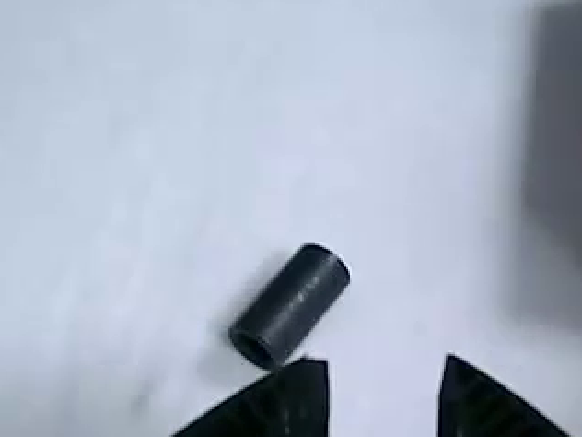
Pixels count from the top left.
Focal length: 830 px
Operator: What's the distance from my viewpoint to the loose sleeve located at column 286, row 305? Roughly is fine.
Robot: 22 centimetres
Operator: What's the distance from my viewpoint to the surface at column 151, row 323? Roughly is fine.
Robot: 24 centimetres
Operator: What's the distance from my viewpoint to the surface at column 8, row 251? Roughly is fine.
Robot: 25 centimetres
